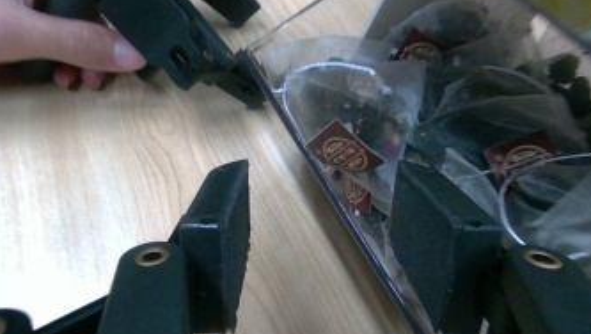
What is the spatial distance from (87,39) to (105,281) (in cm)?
11.8

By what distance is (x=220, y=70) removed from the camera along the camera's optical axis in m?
0.19

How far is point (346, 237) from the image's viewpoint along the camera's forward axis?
0.649ft

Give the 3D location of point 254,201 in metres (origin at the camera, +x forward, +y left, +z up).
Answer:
(0.202, 0.022, -0.018)

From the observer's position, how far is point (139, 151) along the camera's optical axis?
0.21 m

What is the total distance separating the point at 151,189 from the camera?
0.20m

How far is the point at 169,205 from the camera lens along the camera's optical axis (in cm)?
19.3

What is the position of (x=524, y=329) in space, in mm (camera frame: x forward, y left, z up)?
(61, -36, -26)

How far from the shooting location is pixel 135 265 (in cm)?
6.7

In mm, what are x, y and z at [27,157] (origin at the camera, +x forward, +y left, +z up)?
(197, 141, 5)

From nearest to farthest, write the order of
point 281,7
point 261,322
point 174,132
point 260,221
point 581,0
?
point 581,0, point 261,322, point 260,221, point 174,132, point 281,7

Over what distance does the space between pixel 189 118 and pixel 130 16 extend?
0.07m

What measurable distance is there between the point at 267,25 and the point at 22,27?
0.525 feet

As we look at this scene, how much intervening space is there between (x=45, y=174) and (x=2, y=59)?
0.195ft

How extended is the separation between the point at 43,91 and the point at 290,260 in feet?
0.58

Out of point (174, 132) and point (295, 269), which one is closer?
point (295, 269)

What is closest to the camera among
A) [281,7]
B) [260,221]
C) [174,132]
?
[260,221]

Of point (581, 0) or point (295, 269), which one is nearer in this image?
point (581, 0)

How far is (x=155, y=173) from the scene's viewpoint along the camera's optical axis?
20.3cm

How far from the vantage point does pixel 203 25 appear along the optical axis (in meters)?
0.18

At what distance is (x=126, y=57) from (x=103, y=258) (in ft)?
0.34

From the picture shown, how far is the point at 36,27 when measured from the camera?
0.593 feet

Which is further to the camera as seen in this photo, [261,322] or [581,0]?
[261,322]
